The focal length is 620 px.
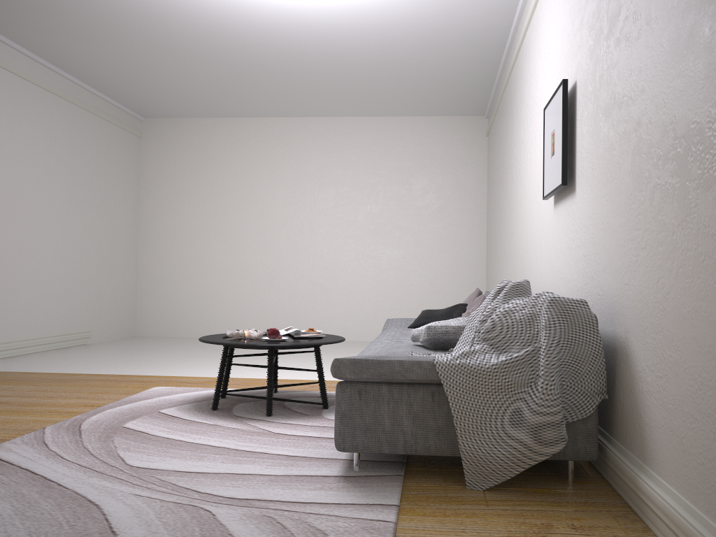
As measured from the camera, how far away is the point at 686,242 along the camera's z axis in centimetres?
184

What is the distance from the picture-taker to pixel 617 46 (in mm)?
2564

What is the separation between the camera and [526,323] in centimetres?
254

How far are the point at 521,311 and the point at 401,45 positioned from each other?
14.4ft

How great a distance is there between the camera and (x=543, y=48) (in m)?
4.32

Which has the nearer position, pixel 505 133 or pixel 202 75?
pixel 505 133

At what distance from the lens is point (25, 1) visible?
5365 millimetres

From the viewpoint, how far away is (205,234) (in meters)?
9.03

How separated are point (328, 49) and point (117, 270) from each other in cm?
441

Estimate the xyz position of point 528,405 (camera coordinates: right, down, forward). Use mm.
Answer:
(563, 529, 2397)

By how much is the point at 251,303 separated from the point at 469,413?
22.6ft

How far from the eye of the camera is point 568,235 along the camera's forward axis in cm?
344

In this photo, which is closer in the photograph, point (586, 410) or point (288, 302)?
point (586, 410)

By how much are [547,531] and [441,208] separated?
6959 millimetres

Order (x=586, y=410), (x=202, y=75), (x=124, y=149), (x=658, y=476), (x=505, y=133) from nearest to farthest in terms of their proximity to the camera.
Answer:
(x=658, y=476) < (x=586, y=410) < (x=505, y=133) < (x=202, y=75) < (x=124, y=149)

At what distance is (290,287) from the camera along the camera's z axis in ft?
29.2

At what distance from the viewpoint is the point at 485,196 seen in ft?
28.6

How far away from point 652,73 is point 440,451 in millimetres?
1629

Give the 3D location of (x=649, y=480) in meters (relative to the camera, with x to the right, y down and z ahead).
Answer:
(0.90, 0.71, 2.08)

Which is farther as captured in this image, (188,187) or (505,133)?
(188,187)

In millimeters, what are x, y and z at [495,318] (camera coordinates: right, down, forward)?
(477, 209, 2621)

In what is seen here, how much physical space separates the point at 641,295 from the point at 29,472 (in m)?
2.50

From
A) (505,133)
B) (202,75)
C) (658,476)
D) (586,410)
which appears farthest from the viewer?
(202,75)
